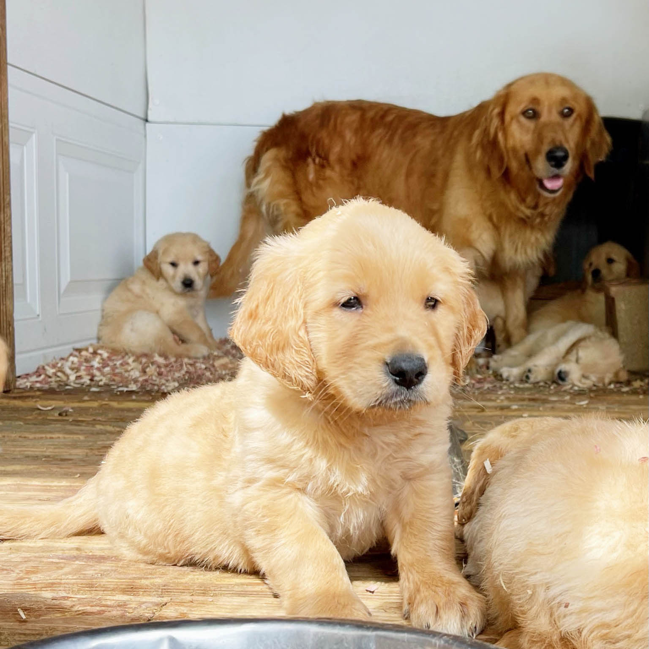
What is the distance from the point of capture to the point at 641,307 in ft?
14.8

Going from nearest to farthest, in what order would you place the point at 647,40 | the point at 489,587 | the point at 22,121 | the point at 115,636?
the point at 115,636
the point at 489,587
the point at 22,121
the point at 647,40

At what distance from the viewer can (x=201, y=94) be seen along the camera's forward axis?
212 inches

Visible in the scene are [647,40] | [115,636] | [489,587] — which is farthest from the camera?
[647,40]

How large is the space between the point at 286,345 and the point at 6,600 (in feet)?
2.23

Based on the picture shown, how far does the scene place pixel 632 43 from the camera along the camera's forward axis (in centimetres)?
500

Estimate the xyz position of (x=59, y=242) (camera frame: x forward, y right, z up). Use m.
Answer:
(4.46, -1.52, 0.47)

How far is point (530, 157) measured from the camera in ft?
13.7

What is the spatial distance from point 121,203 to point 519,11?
2928 millimetres

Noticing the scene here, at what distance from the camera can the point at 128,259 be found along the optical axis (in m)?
5.46

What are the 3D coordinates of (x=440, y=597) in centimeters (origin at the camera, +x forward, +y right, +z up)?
(131, 20, -46)

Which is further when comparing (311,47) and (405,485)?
(311,47)

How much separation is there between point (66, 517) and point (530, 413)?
6.89 ft

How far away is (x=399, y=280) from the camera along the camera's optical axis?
131cm

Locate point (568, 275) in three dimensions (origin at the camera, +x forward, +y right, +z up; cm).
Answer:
(583, 183, 37)

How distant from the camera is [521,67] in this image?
5.16 m

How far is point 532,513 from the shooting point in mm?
1196

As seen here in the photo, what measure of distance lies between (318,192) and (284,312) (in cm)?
346

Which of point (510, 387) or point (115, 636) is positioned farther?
point (510, 387)

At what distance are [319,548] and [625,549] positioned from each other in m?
0.50

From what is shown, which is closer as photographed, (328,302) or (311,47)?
(328,302)

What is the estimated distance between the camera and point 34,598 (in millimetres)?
1401

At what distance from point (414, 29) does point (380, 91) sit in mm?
454
